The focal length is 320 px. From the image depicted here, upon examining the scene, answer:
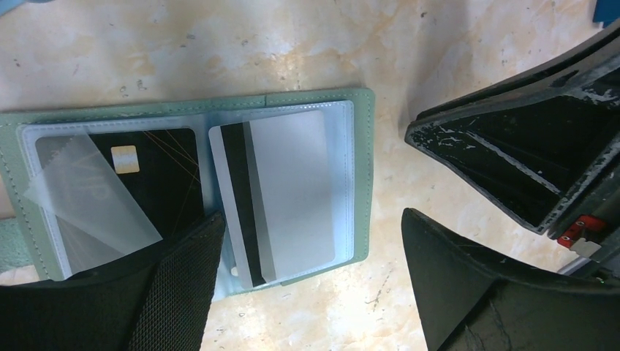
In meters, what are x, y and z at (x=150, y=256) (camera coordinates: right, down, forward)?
(-0.047, 0.023, 0.090)

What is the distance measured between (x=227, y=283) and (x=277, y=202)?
52 mm

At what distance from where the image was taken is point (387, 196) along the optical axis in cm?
19.7

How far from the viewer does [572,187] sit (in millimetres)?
117

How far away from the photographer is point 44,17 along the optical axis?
0.111 m

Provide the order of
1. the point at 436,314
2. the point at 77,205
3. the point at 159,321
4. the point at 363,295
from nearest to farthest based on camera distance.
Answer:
the point at 159,321, the point at 436,314, the point at 77,205, the point at 363,295

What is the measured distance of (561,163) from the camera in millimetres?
128

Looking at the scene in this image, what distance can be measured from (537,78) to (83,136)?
0.619 feet

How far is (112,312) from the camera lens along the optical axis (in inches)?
2.54

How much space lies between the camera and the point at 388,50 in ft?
0.551

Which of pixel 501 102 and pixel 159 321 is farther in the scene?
pixel 501 102

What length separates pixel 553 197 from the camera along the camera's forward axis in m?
0.129

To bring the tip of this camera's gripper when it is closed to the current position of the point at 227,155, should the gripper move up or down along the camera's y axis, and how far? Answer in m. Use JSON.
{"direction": "up", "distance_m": 0.028}

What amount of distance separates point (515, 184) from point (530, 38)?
0.123 metres

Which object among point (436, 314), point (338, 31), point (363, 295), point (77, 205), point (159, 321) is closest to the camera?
point (159, 321)

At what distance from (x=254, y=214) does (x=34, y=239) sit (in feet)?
0.295

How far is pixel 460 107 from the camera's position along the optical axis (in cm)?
14.8

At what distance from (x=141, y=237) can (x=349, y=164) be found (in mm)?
108

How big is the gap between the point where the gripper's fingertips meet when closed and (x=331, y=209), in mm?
28

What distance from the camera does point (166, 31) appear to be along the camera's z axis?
4.96 inches

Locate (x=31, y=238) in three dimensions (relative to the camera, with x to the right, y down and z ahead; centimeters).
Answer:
(-11.6, 2.6, 12.8)

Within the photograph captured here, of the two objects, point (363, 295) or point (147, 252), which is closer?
point (147, 252)

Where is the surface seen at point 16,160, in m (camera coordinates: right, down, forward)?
(-0.112, -0.006, 0.117)

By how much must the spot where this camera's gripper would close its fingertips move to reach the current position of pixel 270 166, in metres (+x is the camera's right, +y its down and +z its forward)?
(-0.021, -0.024, 0.002)

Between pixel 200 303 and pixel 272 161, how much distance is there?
68mm

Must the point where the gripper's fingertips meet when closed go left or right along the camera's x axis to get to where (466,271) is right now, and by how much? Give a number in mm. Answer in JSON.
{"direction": "right", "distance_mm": 42}

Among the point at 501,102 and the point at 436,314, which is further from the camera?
the point at 501,102
